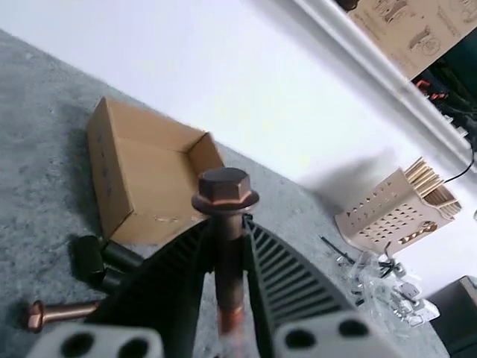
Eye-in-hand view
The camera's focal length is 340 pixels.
1. Which direction of camera yaw, right or left, would take the cardboard box at (150, 158) farther from the middle of the image?
right
2. A vertical line starts at the photo's centre and slides sideways. To cross the perforated holder at (393, 214) before reaching a side edge, which way should it slide, right or left?
right
